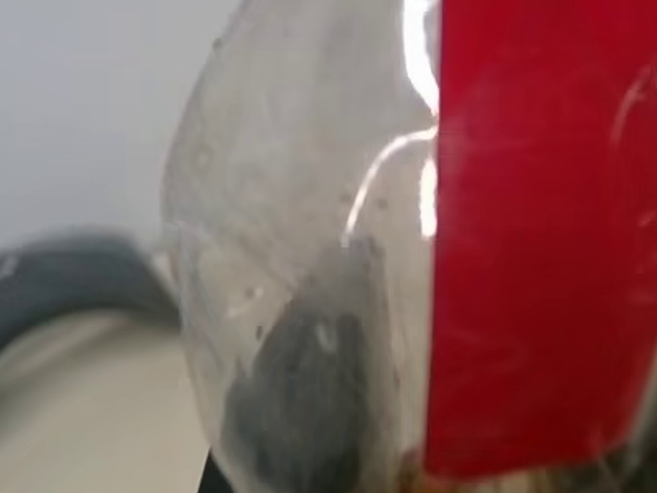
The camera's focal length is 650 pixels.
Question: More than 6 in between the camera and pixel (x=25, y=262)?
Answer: yes

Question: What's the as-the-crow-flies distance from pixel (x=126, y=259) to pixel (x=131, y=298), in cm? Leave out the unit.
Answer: 3.3

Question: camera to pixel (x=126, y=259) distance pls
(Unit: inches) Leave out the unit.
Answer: 15.4

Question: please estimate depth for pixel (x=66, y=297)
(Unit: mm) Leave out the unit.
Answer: 401

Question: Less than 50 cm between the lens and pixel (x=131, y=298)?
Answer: yes

